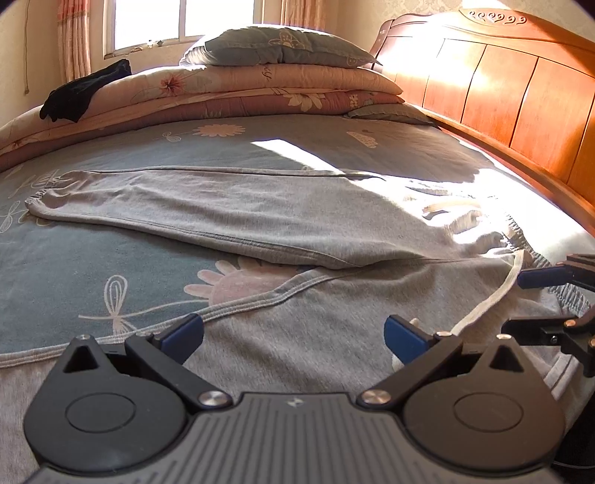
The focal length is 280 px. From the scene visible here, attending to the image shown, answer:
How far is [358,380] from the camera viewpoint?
0.635ft

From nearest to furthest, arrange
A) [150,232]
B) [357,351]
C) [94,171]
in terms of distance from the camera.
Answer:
[357,351] → [150,232] → [94,171]

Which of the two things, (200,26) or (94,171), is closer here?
(94,171)

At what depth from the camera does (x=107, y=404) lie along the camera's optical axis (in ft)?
0.156

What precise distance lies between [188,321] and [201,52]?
0.962 metres

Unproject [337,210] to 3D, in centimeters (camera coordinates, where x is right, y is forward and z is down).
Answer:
(6.1, 38.8, -5.8)

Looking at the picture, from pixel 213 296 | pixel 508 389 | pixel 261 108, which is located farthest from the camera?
pixel 261 108

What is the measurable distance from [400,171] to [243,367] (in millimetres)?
506

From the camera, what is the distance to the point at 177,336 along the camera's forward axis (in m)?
0.111

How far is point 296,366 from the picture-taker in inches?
7.85

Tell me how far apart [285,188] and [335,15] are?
99.15 inches

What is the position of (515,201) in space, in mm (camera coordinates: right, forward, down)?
(528, 501, -119)

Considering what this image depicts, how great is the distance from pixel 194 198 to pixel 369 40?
2.021 meters

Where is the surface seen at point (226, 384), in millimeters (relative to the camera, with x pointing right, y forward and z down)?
(-51, 187, 99)

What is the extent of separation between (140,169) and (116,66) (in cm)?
75.2

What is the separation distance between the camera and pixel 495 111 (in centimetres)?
71.4

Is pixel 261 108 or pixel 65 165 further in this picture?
pixel 261 108

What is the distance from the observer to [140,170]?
46.7cm

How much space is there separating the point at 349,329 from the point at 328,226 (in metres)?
0.154

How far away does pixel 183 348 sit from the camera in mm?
116

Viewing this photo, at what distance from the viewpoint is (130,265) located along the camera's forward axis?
0.279 m

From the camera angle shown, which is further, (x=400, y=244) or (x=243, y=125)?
(x=243, y=125)

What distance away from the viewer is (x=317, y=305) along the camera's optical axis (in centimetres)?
25.0
